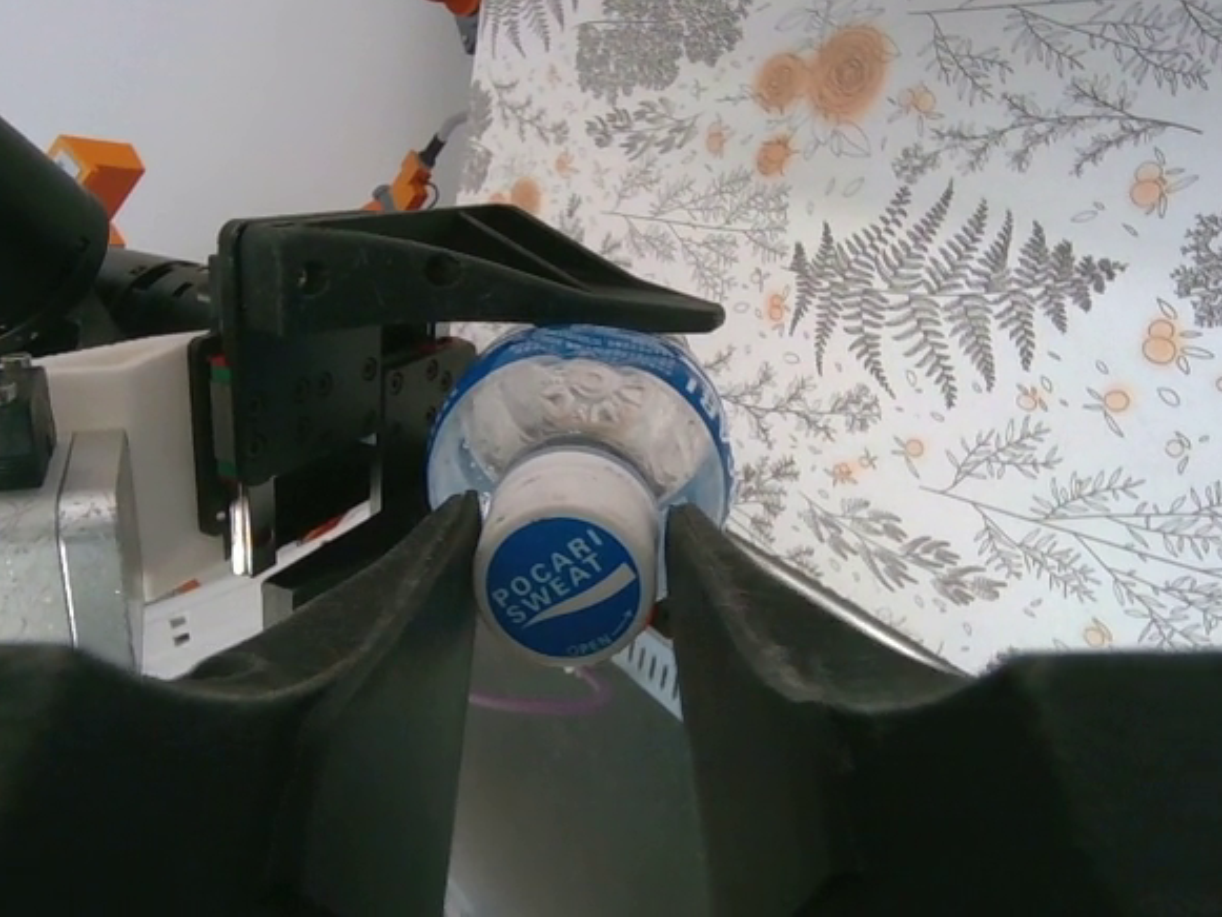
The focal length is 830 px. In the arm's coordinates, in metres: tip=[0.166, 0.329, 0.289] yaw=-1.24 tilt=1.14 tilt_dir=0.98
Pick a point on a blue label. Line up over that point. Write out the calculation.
Blue label: pixel (562, 579)
Where the gripper would land: (1148, 436)
Error right in the picture ≈ 0.016 m (measured parallel to the ground, though from here the point appears left of the landing spot)
Error up in the picture ≈ -0.006 m
Picture right, in the arm's axes = (cos(yaw), sin(yaw)) = (cos(-1.24), sin(-1.24)) = (0.325, -0.946)
Picture up, in the arm's axes = (-sin(yaw), cos(yaw)) = (0.946, 0.325)
Move = error right × picture right + error up × picture up = 0.016 × (0.325, -0.946) + (-0.006) × (0.946, 0.325) = (0.000, -0.017) m
Goal = tip + move = (0.166, 0.329) + (0.000, -0.017) = (0.166, 0.312) m
Length of the move = √(0.000² + (-0.017)²) = 0.017 m
Already lined up (within 0.02 m)? 0.017 < 0.02, so yes
